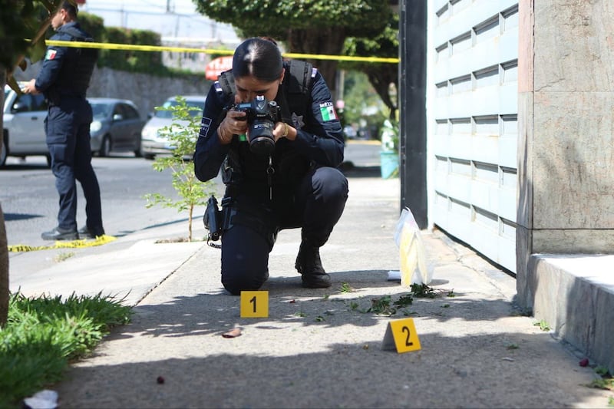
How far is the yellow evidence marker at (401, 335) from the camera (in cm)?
350.6
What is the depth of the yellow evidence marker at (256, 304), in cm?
413.7
